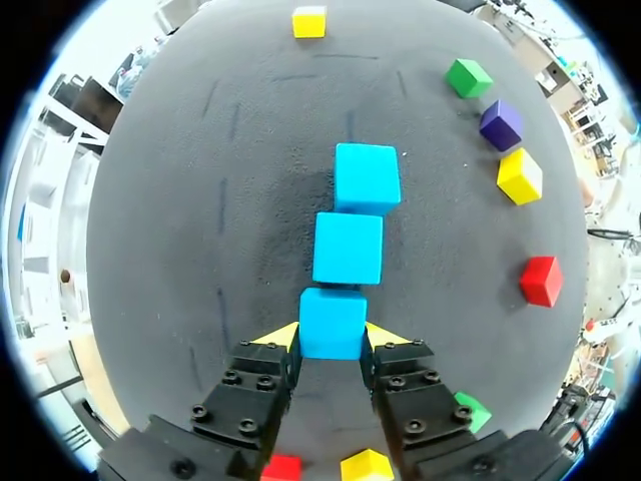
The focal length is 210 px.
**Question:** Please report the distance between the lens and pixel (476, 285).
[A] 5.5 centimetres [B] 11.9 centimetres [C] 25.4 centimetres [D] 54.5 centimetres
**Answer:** B

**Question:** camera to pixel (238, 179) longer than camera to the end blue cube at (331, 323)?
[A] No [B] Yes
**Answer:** B

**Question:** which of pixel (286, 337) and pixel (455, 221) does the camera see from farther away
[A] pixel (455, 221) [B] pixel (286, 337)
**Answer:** A

